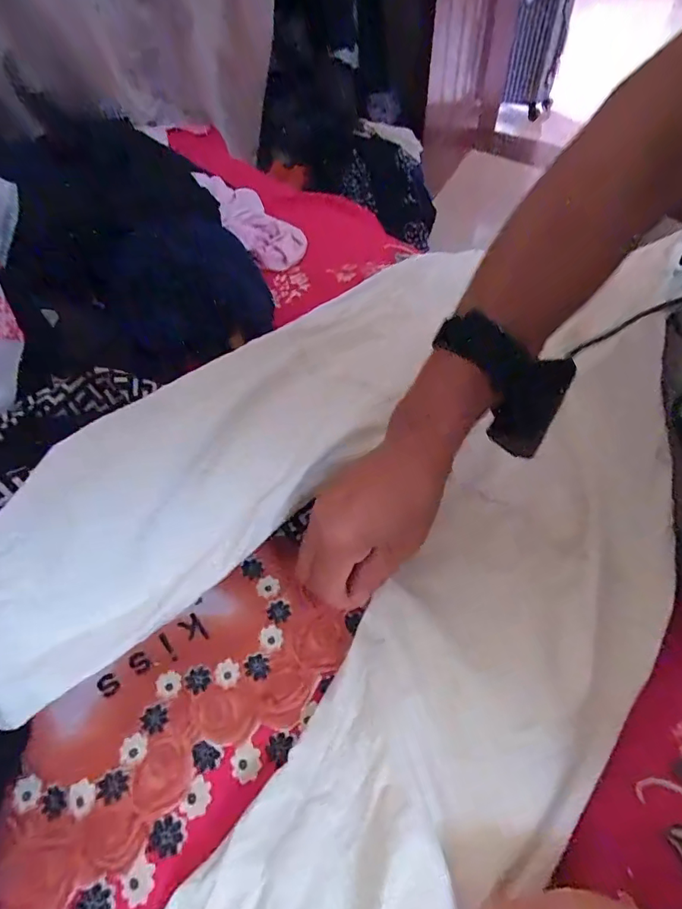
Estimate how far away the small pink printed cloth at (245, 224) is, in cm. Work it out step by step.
Edges: (198, 172), (285, 271)
True size ≈ 17.9 cm
Apparent size = √((285 - 198)² + (271 - 172)²) = 132 px
Focal length ≈ 470 px
Distance from the camera = focal length × true size / apparent size = 470 × 17.9 / 132 = 63.7 cm
